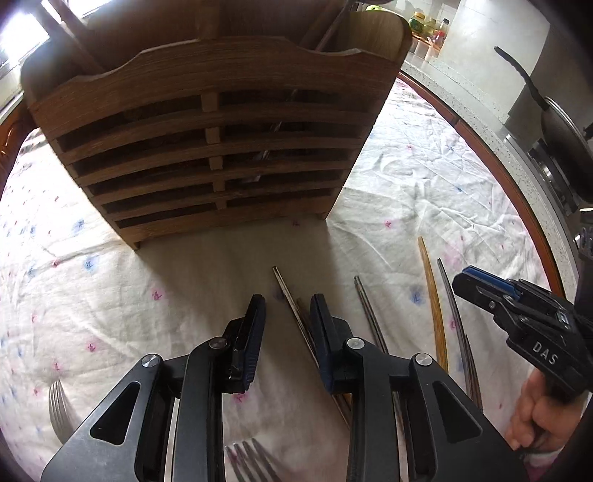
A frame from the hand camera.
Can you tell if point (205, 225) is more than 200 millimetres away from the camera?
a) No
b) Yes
a)

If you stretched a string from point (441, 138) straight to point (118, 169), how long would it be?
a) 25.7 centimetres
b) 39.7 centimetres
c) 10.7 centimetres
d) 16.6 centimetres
b)

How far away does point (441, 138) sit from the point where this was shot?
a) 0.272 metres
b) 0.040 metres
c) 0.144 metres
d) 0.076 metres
a)

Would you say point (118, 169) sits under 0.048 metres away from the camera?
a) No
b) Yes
a)

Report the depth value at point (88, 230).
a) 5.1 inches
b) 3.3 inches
a)

